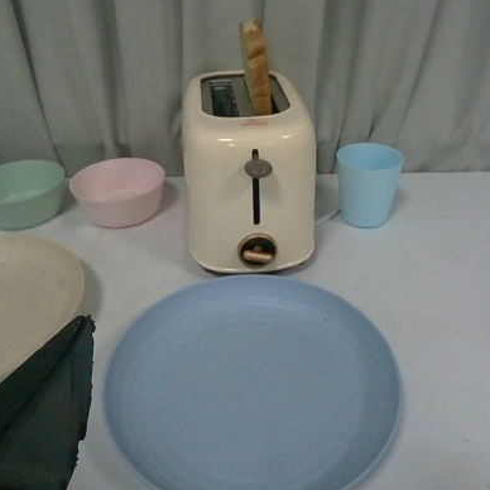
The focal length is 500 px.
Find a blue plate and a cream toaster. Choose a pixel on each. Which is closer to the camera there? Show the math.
Blue plate: at (253, 388), depth ≈ 39.3 cm
Cream toaster: at (250, 162), depth ≈ 44.2 cm
Depths: 39.3 < 44.2
Closer: blue plate
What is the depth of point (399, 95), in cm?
63.3
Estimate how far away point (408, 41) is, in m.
0.592
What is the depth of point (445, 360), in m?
0.422
